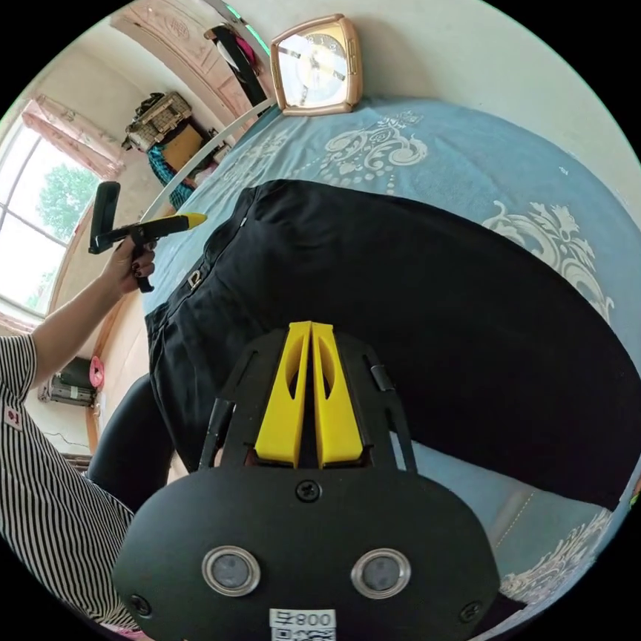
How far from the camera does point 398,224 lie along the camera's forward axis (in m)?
0.27

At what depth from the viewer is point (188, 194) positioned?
176.2 centimetres

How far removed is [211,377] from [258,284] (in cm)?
16.8

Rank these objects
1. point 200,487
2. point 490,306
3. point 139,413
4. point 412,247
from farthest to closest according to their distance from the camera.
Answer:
point 139,413 → point 412,247 → point 490,306 → point 200,487

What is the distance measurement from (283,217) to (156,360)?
39.0 cm

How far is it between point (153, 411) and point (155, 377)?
0.281ft

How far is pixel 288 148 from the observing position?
48.8cm

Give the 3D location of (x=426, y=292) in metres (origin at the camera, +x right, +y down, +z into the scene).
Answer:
(0.126, -0.034, 0.231)

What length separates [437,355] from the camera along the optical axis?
0.672 ft

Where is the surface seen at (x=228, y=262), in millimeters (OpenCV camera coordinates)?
(-177, -115, 375)

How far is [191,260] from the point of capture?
465mm

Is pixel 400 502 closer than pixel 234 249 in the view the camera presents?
Yes

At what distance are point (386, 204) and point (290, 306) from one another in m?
0.21

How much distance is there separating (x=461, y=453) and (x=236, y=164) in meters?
0.94

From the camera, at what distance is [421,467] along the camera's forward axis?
0.572 ft

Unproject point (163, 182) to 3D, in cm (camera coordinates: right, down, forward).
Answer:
(-189.0, -174.0, 178.6)

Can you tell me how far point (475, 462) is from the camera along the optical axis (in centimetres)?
15.2

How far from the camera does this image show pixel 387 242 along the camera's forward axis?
271 millimetres

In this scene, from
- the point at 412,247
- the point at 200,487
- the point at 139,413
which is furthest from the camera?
the point at 139,413

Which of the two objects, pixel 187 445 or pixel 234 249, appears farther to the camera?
pixel 234 249

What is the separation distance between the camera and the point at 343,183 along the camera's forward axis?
1.146 feet

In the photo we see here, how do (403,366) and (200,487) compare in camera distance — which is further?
(403,366)

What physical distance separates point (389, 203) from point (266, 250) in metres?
0.21
